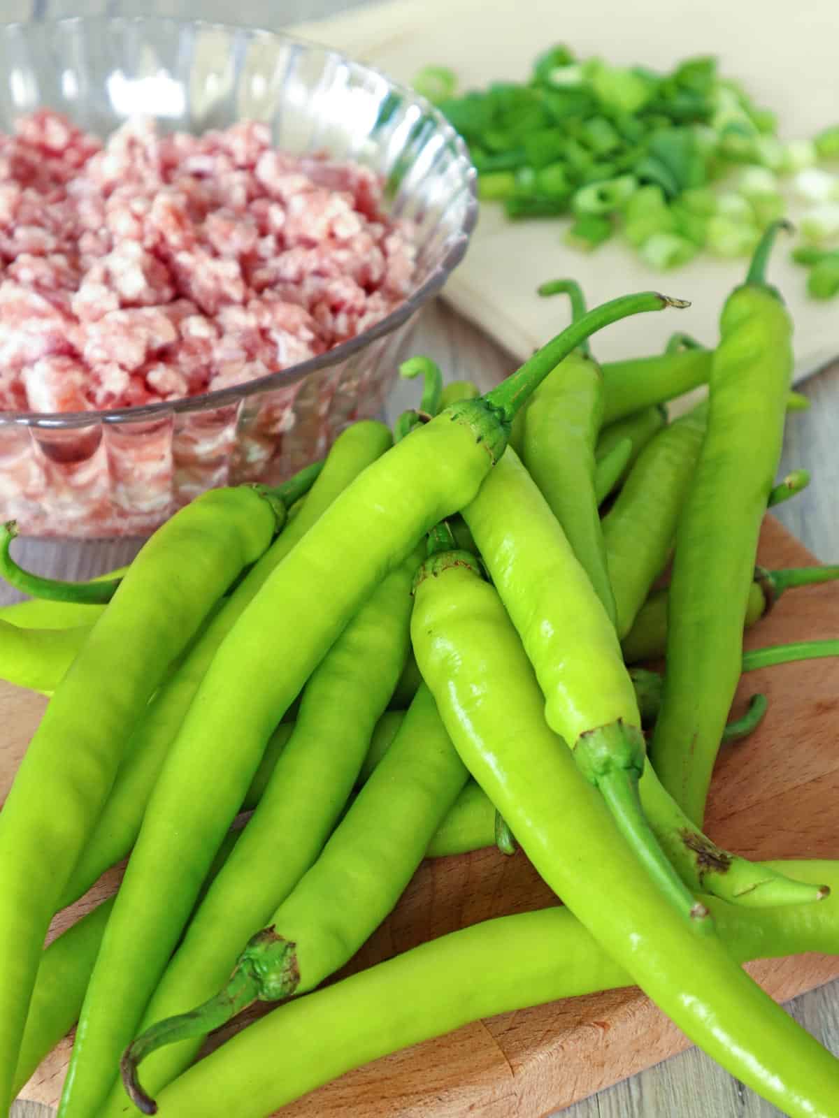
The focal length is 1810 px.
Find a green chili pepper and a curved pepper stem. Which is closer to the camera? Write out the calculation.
Green chili pepper: pixel (721, 531), depth ≈ 42.7 cm
Curved pepper stem: pixel (568, 344), depth ≈ 38.5 cm
Depths: 38.5 < 42.7
Closer to the camera: curved pepper stem
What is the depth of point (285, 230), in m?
0.501
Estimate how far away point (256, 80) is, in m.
0.580
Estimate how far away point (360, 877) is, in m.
0.356
